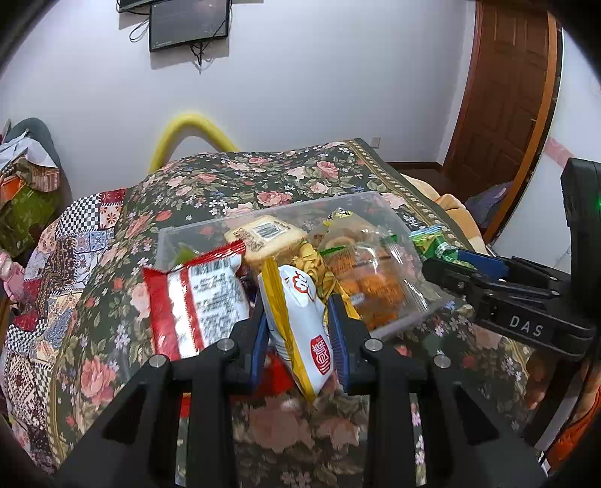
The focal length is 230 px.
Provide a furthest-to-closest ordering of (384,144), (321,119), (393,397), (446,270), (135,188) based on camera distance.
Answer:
(384,144) > (321,119) > (135,188) > (446,270) > (393,397)

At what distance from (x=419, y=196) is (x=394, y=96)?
4.563ft

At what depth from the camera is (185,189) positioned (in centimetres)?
37.1

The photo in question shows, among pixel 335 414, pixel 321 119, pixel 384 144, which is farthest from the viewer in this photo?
pixel 384 144

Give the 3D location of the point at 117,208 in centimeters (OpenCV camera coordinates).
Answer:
(-60.5, -11.0, 57.7)

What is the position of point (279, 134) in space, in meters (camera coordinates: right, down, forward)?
(-0.136, -0.656, 1.288)

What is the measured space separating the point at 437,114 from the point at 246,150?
162.2 cm

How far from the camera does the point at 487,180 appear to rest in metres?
1.40

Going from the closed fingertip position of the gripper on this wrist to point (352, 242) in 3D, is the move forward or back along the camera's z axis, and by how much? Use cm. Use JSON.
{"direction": "forward", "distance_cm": 6.5}

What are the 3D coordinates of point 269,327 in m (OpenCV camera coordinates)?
(-0.014, 0.038, 0.099)

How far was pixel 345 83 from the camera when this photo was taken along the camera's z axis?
1.16 meters

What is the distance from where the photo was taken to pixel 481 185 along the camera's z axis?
1.47 meters

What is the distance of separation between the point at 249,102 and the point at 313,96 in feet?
1.26

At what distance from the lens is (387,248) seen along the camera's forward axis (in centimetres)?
18.3

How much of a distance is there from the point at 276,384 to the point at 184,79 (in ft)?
4.30

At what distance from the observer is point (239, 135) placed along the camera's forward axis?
1.20 m

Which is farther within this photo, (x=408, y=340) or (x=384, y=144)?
(x=384, y=144)

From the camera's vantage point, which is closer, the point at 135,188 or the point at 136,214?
the point at 136,214

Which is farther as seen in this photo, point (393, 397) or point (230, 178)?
point (230, 178)

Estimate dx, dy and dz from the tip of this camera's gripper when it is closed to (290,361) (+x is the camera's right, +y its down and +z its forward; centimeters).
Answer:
(-0.5, 1.8, -3.8)

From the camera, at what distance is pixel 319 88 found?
114.7 cm

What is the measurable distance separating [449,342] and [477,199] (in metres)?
1.63

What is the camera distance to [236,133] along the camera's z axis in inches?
46.57

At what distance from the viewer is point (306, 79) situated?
42.52 inches

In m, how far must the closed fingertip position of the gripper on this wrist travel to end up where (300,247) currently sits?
0.06

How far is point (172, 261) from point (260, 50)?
4.023ft

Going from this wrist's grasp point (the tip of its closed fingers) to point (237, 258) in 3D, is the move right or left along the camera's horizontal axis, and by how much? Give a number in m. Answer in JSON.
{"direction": "left", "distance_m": 0.045}
